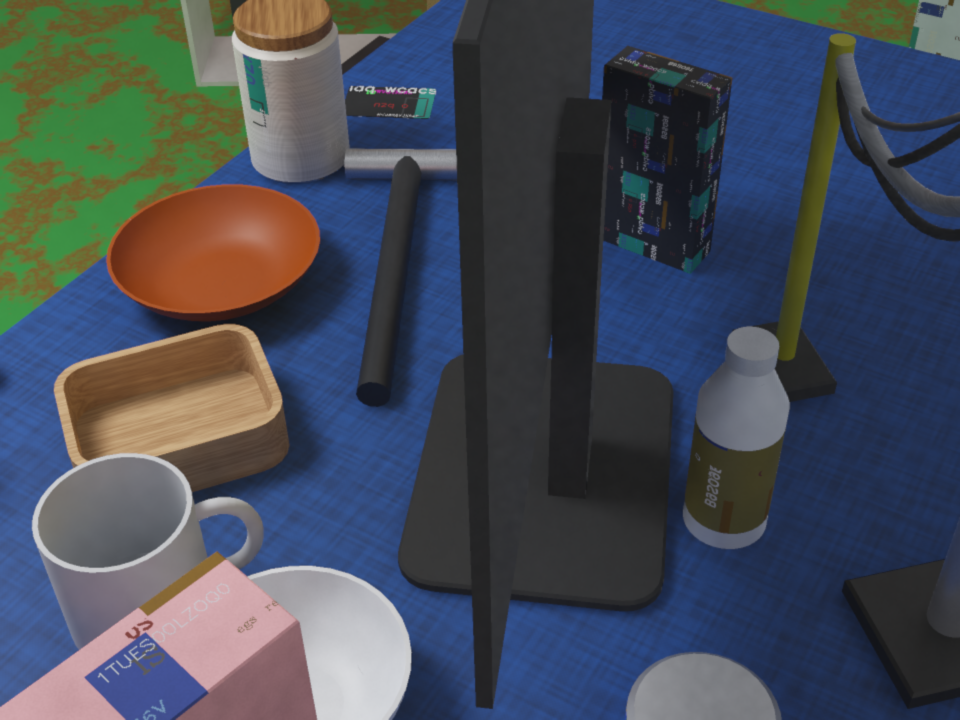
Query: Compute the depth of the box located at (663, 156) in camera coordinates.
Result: 1000 millimetres
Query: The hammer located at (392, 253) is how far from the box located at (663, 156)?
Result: 226 millimetres
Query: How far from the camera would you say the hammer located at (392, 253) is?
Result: 1040 millimetres
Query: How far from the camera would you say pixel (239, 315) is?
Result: 990 millimetres
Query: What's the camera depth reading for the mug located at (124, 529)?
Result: 825 millimetres
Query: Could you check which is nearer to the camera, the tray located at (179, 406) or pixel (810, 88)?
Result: the tray located at (179, 406)
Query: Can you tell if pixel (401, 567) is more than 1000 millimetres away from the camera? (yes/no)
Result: no
